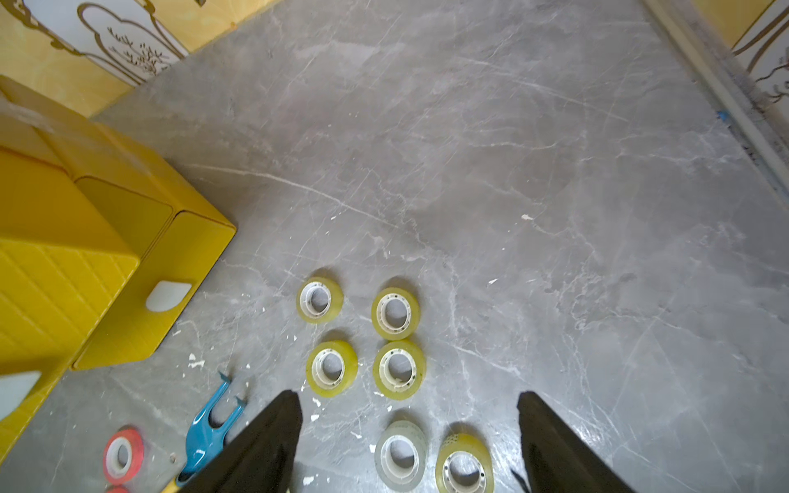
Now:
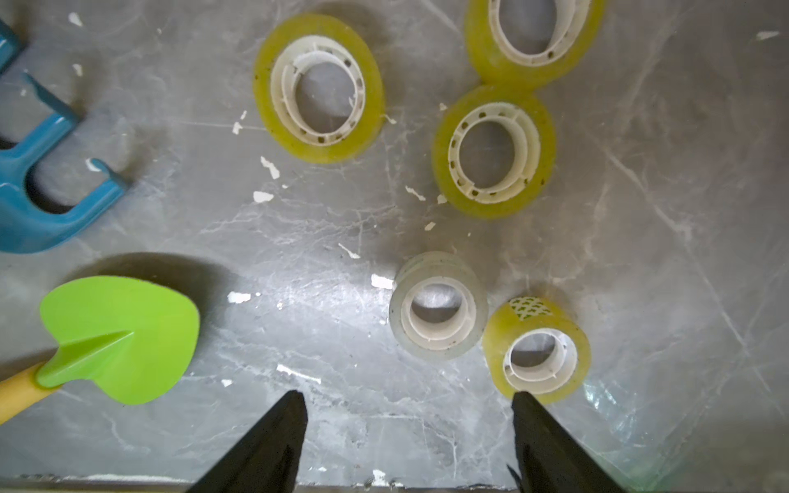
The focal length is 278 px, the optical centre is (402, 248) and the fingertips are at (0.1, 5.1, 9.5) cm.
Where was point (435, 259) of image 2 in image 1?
[395, 427]
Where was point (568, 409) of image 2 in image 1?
out of view
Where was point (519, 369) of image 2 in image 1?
[459, 486]
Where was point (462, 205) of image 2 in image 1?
[392, 395]
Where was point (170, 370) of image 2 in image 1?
out of view
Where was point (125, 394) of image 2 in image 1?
out of view
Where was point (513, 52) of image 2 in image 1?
[392, 330]
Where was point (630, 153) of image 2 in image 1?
[465, 343]
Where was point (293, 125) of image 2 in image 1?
[321, 383]
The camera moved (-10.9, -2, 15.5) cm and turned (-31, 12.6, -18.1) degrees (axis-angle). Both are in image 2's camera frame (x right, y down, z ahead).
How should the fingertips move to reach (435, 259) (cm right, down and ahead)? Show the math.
Same point in image 1: (395, 427)
Lens distortion: small
With the camera's turn undone = (395, 427) rotated by (31, -12.6, 18.1) degrees = (311, 243)
Parallax in x = 311 - 435 = -124 px
Pixels from centre = 311 - 402 = -91 px
Depth = (focal length * move right - pixels from centre * move ahead) / parallax = (278 * (-10.9) - (-91) * 15.5) / (-124) = (-3030.2 - (-1410.5)) / (-124) = -1619.7 / (-124) = 13.1 cm
Right of the camera = (x - centre x) * depth / focal length = (435 - 402) * 13.1 / 278 = 1.6 cm
Down from the camera = (y - centre y) * depth / focal length = (259 - 248) * 13.1 / 278 = 0.5 cm
From the fingertips = (right, down, depth) - fingertips = (1.6, 0.5, 13.1) - (0.1, 5.1, 9.5) = (1.5, -4.6, 3.6) cm
Would the fingertips close on that exact spot? no
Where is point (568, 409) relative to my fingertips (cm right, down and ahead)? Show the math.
Same point in image 1: out of view, so can't triangulate
Depth ≈ 16.4 cm
Right of the camera ≈ 9.7 cm
Down from the camera ≈ 8.9 cm
From the fingertips = (right, down, depth) - fingertips = (9.7, 8.9, 16.4) - (0.1, 5.1, 9.5) = (9.6, 3.8, 6.9) cm
Would the fingertips close on that exact spot? no
